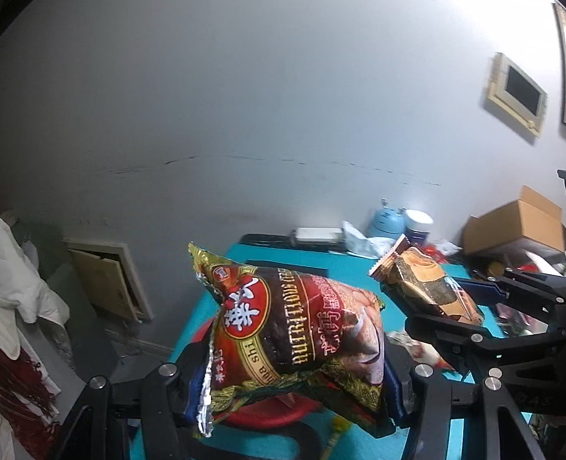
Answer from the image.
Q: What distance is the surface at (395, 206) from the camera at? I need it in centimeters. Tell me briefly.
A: Measured from the camera, the surface at (395, 206) is 59.7 cm away.
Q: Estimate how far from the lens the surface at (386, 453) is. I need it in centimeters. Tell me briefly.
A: The camera sees the surface at (386, 453) at a depth of 19.3 cm.
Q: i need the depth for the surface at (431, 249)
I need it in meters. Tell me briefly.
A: From where the picture was taken, the surface at (431, 249) is about 0.545 m away.
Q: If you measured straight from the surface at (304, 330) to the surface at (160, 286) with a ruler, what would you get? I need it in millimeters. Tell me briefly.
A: The straight-line distance between the surface at (304, 330) and the surface at (160, 286) is 889 mm.
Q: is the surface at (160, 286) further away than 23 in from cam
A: yes
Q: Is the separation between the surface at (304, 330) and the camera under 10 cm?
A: yes
